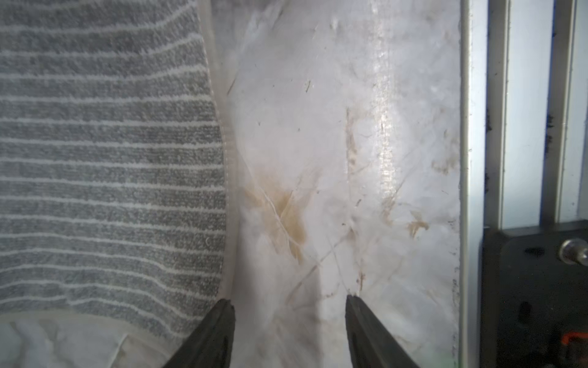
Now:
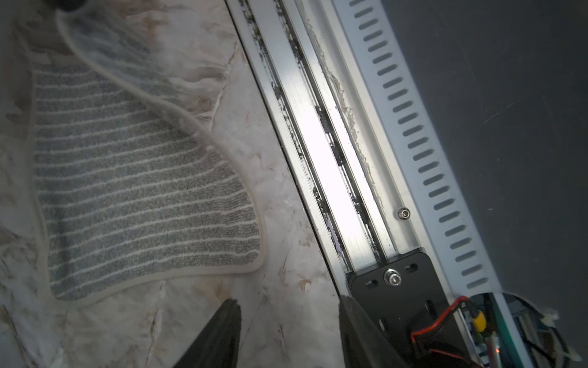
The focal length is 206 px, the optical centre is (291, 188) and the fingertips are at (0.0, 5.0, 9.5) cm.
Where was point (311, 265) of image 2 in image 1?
[438, 203]
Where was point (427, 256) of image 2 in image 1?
out of view
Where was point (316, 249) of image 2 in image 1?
[454, 182]
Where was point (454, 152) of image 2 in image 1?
out of view
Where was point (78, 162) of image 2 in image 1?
out of view
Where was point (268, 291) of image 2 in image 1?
[358, 224]
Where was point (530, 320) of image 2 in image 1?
out of view
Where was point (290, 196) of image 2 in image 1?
[444, 81]
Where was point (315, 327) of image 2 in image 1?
[412, 288]
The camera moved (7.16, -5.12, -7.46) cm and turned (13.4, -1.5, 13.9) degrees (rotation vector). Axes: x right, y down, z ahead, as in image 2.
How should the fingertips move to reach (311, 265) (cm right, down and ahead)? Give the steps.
Match in image 1: (438, 203)
Lens distortion: small
Corrected for the turn = (438, 203) rotated by (-13.4, 1.5, -13.9) degrees = (455, 214)
Shift in x = 455 - 311 = 144 px
Pixels from centre = 455 - 291 = 164 px
Depth = (focal length × move right - pixels from centre × move ahead) / shift = (206 × 7.16 - 164 × (-7.46)) / 144 = (1474.96 - (-1223.44)) / 144 = 2698.4 / 144 = 18.7 cm
Right of the camera ≈ 1.9 cm
Down from the camera ≈ 6.5 cm
Offset = (right, down, depth) - fingertips = (1.9, 6.5, 18.7) - (0.0, 5.0, 9.5) = (1.9, 1.5, 9.2) cm
Would closing now pinch that exact spot? no
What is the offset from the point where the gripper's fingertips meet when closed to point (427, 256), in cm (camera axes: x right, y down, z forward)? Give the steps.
Match in image 1: out of view, so can't triangulate
Estimated depth ≈ 17.3 cm
Right of the camera ≈ 11.4 cm
Down from the camera ≈ 5.3 cm
Offset = (right, down, depth) - fingertips = (11.4, 5.3, 17.3) - (0.0, 5.0, 9.5) = (11.4, 0.3, 7.8) cm
Would closing now pinch that exact spot? no
